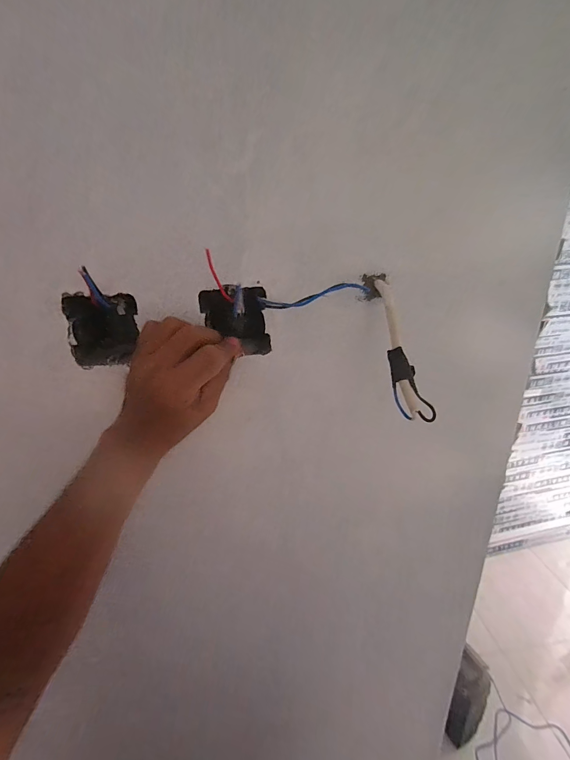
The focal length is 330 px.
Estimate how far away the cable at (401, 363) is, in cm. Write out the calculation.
Opposite edges: (375, 278), (429, 423)
Actual size: about 13.9 cm
Apparent size = sqrt((429 - 375)^2 + (423 - 278)^2) = 155 px
Distance from the camera = focal length * actual size / apparent size = 330 * 13.9 / 155 = 29.6 cm
